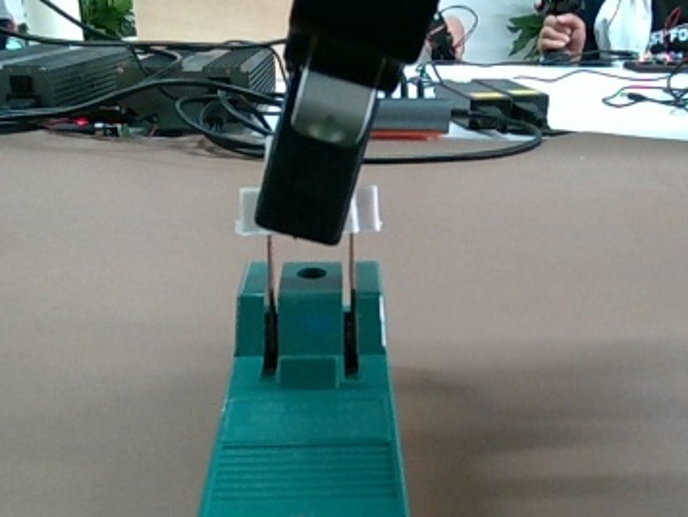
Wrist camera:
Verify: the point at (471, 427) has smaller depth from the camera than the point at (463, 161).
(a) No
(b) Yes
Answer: (b)
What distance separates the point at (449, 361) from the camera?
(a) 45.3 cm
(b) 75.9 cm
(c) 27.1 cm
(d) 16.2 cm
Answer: (c)
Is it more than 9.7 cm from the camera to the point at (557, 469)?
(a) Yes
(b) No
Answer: (a)
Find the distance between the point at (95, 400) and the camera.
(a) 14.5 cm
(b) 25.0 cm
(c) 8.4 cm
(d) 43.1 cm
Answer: (b)
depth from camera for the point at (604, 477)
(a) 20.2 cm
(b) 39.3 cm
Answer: (a)
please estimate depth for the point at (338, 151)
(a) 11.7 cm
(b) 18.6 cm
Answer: (b)
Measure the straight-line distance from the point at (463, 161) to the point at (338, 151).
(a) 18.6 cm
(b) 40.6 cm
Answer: (b)
